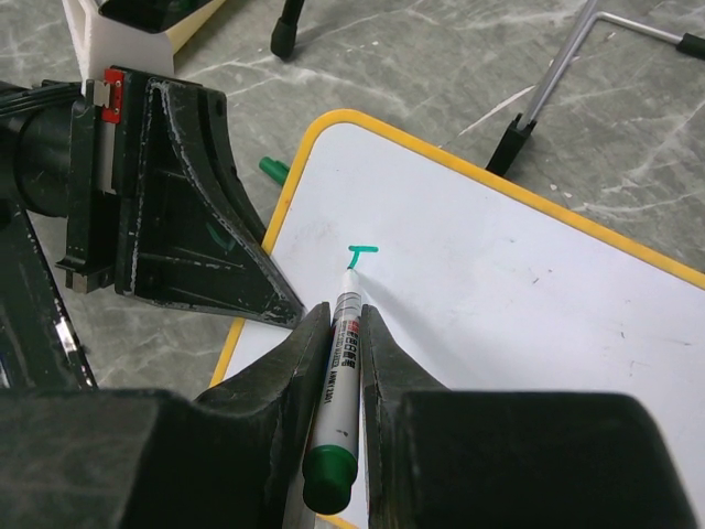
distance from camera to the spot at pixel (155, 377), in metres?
The depth is 0.321 metres.
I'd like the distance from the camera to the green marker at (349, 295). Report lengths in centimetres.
I'd estimate 16.6 centimetres.
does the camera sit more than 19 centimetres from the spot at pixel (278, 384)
nope
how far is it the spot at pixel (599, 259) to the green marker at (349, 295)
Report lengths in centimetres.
Around 10.6 centimetres.
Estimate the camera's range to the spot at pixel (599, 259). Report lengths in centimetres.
18.0 centimetres.
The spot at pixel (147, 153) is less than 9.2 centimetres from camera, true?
nope
